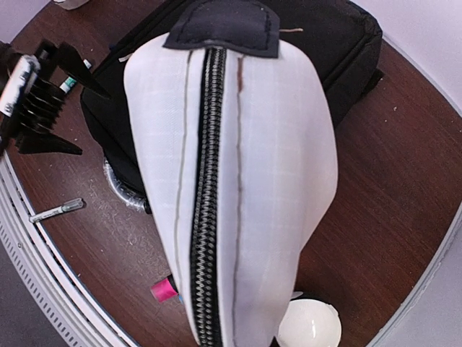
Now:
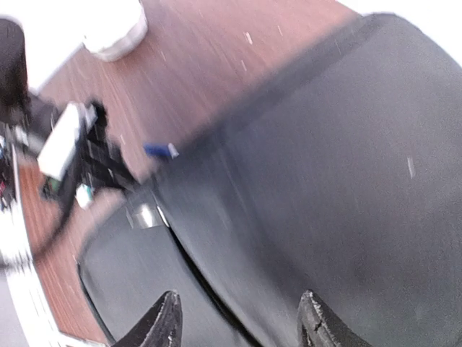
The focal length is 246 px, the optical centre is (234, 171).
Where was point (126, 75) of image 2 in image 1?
[88, 14]
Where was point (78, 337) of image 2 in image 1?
[54, 206]
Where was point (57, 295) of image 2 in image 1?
[35, 178]
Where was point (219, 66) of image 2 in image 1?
out of view
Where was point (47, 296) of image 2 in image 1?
[25, 187]
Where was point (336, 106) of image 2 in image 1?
out of view
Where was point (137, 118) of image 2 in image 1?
[100, 35]
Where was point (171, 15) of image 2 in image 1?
out of view
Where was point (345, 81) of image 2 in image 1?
out of view
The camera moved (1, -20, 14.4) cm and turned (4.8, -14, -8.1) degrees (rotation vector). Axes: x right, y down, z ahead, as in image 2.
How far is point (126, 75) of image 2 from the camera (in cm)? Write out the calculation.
Match in image 1: (88, 14)
Lens distortion: too large to triangulate
Depth ~ 37.5 cm
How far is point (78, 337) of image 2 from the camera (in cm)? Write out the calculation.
Match in image 1: (54, 206)
Lens distortion: too large to triangulate
Depth ~ 26.2 cm
